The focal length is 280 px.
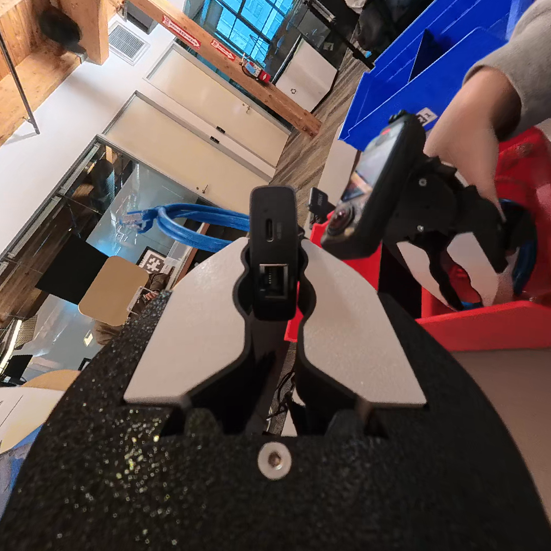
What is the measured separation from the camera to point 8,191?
10.182 ft

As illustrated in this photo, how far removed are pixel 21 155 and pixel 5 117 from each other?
0.42 m

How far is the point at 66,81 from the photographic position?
3.56 metres

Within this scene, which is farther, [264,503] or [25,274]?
[25,274]

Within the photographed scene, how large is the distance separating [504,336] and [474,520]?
245 mm

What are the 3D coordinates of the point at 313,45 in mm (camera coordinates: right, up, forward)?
(572, 3482, 4134)

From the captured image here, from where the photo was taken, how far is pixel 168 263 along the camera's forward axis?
209.3 cm

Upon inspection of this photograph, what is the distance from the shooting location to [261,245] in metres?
0.11

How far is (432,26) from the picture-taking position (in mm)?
520

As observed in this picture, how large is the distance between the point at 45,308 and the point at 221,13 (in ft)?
17.76

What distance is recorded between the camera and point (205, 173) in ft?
14.29

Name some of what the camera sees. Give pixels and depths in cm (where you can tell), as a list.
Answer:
- black adapter (273, 251): 10.9 cm
- blue cable (177, 231)

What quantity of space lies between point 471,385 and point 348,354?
0.092ft

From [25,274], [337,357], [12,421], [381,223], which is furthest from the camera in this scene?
[25,274]

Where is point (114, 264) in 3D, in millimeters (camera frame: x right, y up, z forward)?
(-868, 64, 1523)

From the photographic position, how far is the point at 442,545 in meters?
0.04

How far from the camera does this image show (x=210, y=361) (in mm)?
72

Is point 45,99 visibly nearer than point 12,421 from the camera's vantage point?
No
